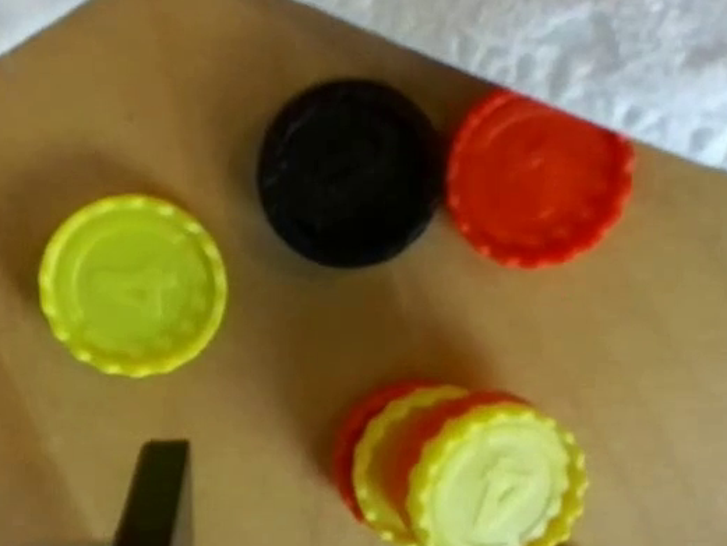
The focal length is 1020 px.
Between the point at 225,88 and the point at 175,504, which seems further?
the point at 225,88

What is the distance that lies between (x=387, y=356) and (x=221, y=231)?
0.125 feet

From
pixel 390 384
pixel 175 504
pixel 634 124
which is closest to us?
pixel 175 504

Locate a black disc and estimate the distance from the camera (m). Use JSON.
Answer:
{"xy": [349, 172], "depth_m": 0.173}

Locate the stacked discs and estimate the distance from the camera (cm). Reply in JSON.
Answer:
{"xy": [497, 488], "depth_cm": 17.4}

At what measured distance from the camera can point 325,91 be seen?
168 mm

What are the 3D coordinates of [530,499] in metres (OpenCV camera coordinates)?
(0.029, 0.039, 0.176)

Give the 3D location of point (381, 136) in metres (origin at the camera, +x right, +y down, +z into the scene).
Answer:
(0.003, -0.022, 0.172)

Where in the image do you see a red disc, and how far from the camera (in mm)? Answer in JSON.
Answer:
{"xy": [537, 180], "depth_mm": 177}

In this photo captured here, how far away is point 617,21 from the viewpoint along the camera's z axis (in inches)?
6.26

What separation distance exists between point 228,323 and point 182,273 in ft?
0.044

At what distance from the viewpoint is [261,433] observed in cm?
18.8

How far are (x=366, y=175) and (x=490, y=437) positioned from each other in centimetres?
4.8

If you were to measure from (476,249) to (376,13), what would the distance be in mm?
43

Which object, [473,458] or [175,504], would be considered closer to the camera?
[175,504]

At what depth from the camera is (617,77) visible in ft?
0.532

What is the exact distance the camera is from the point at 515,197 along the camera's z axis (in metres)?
0.178

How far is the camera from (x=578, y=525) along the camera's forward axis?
200 millimetres

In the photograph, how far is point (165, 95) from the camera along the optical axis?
170mm

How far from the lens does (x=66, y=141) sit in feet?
0.559
